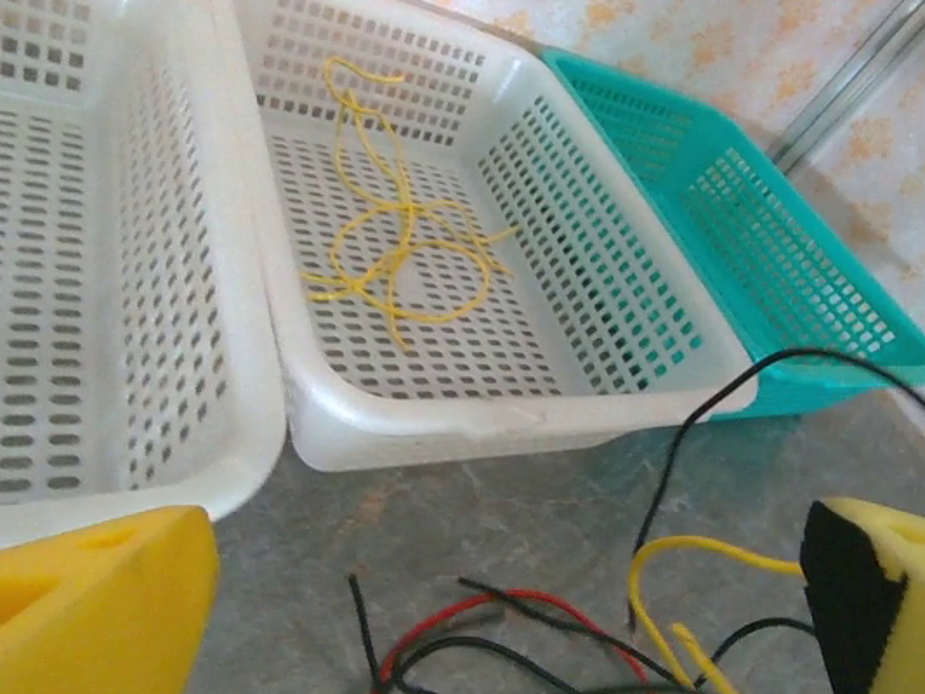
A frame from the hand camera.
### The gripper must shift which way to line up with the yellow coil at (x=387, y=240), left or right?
left

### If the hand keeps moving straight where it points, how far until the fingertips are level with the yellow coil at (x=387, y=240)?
359 millimetres

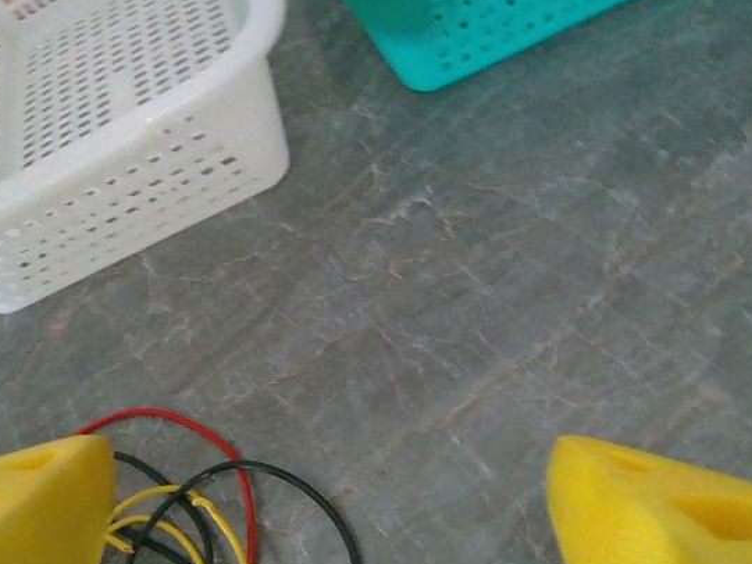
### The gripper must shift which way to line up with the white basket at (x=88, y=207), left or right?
left

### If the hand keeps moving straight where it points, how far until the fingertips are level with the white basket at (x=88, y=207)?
153 millimetres

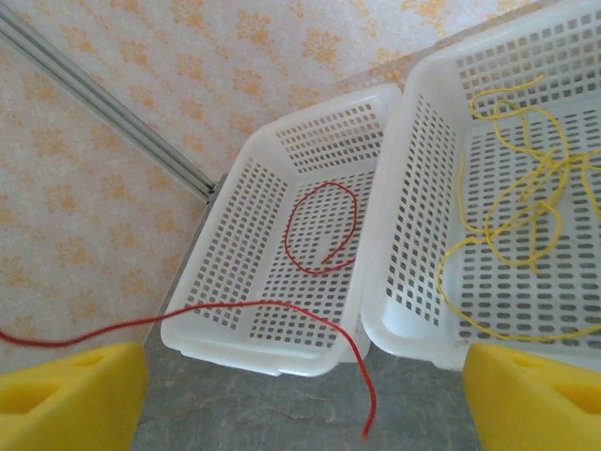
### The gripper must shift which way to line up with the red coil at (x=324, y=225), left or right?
right

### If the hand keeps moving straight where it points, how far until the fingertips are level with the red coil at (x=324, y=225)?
395 millimetres

